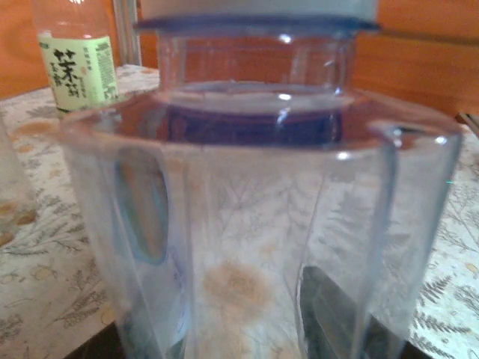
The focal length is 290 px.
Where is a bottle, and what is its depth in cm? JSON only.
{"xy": [72, 26], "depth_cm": 27.3}
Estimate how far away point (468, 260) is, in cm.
23.4
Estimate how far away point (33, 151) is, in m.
0.32
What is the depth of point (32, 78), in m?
0.53
